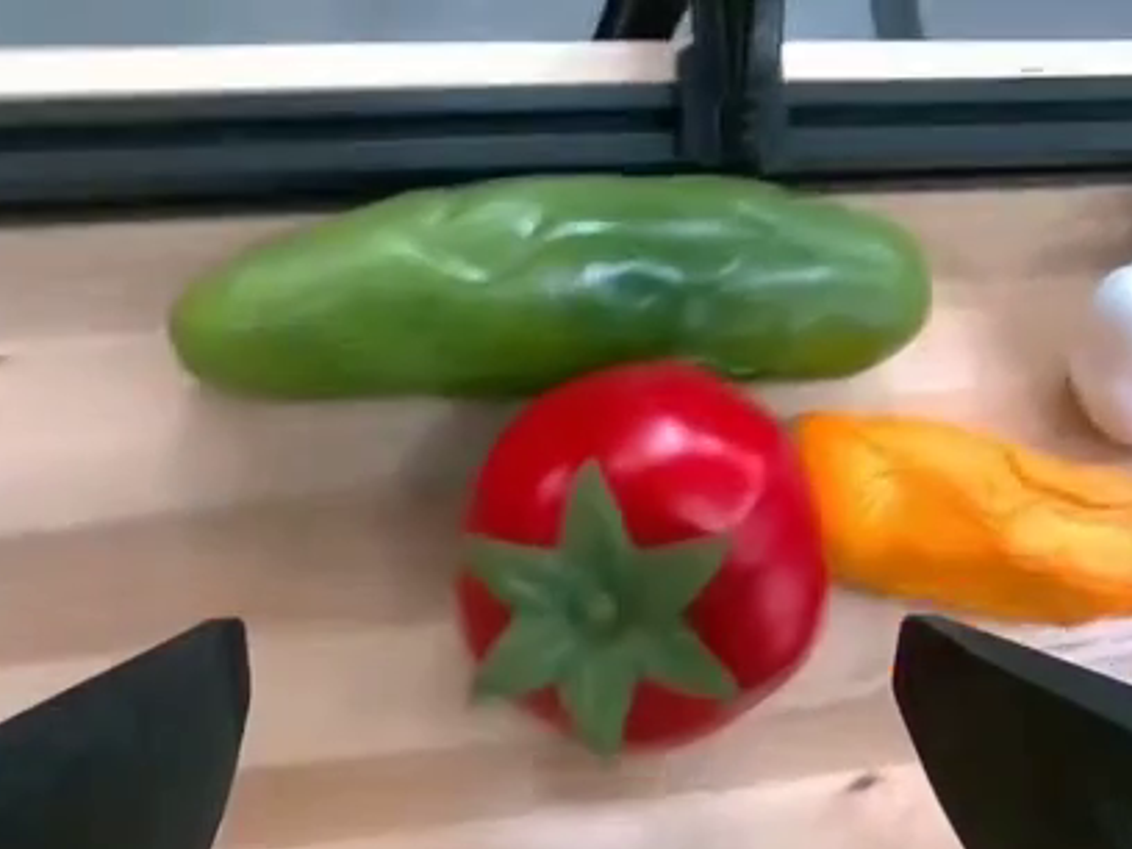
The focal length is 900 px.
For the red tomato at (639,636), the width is 6.2 centimeters.
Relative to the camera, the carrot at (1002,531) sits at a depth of 18.6 centimeters.
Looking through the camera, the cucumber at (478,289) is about 17.3 centimeters away.
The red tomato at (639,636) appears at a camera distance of 14.3 centimeters.
